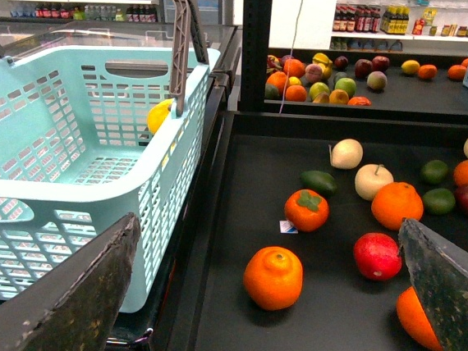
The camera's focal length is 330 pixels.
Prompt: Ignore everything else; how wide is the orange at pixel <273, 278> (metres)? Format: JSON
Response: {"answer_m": 0.091}

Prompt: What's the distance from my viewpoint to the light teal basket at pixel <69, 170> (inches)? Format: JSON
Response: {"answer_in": 21.1}

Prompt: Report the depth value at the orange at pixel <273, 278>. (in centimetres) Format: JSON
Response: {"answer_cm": 47.3}

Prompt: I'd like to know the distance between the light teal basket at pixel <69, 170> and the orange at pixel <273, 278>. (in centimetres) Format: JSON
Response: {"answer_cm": 36.7}

